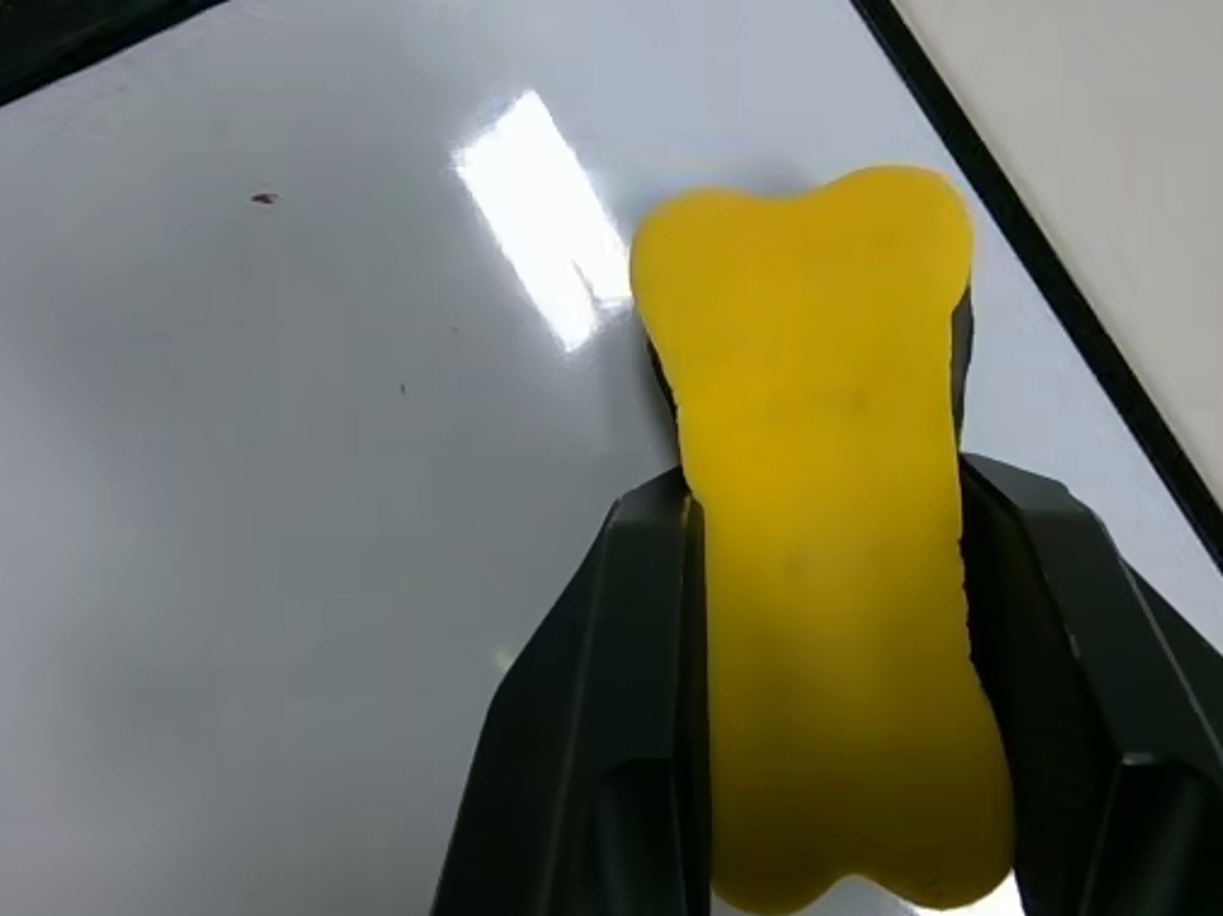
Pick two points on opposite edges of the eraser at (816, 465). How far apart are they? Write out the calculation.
True size ≈ 6.4 cm
Edges: (798, 194), (844, 878)
Size in the image = √((844 − 798)² + (878 − 194)²) = 686 px
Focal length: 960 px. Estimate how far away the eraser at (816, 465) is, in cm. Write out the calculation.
Depth = focal length × true size ÷ size in the image = 960 × 6.4 ÷ 686 = 9.0 cm
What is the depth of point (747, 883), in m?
0.08
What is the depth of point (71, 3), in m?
0.11
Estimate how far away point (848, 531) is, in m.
0.09
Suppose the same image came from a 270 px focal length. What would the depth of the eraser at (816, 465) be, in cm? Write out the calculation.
Depth = focal length × true size ÷ size in the image = 270 × 6.4 ÷ 686 = 2.5 cm
